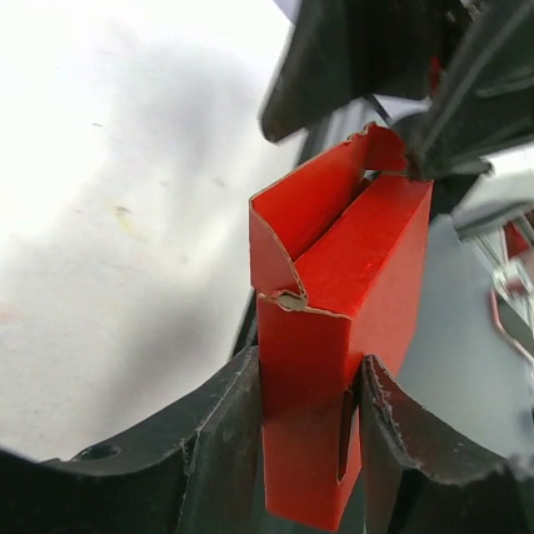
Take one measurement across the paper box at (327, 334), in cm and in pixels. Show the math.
Actual span ≈ 13.8 cm
Edges: (309, 524), (346, 141)
Apparent span = √((346 - 309)² + (524 - 141)²) = 385 px
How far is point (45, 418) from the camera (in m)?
0.226
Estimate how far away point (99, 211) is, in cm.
29.0
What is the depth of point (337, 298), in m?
0.131
